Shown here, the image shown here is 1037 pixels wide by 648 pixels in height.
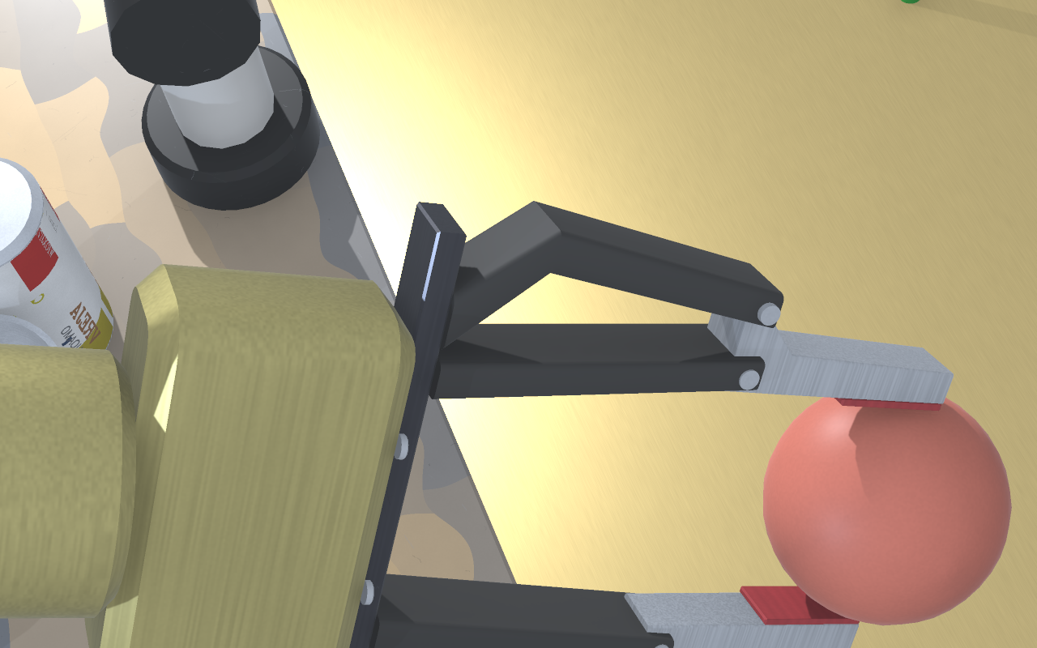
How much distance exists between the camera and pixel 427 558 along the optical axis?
2.554ft

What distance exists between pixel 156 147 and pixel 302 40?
3.506 ft

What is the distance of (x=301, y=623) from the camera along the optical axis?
0.32m

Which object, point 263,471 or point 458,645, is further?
point 458,645

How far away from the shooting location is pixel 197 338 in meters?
0.28

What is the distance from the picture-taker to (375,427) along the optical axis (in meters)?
0.30

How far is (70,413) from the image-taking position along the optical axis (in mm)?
284

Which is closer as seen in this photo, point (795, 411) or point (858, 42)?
point (795, 411)

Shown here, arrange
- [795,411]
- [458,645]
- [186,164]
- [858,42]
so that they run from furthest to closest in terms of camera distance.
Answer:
[858,42]
[795,411]
[186,164]
[458,645]

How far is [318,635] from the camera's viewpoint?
12.63 inches

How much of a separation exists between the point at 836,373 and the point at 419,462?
47.5 centimetres

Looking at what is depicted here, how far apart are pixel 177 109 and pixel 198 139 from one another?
0.074 ft

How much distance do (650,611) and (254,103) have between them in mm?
537

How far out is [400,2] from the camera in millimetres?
1921

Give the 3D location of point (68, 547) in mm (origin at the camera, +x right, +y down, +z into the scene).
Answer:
(-79, 39, 282)

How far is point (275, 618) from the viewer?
1.035 ft

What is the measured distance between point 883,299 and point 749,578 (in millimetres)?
342

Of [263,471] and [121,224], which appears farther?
[121,224]

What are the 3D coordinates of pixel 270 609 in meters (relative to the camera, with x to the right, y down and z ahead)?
(-0.048, 0.056, 0.314)

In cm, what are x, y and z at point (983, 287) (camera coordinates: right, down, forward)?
(48.5, -3.8, 168.5)

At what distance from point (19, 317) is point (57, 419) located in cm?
51.4

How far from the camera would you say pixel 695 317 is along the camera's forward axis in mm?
1691

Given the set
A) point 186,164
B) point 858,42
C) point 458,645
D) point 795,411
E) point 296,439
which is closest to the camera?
point 296,439
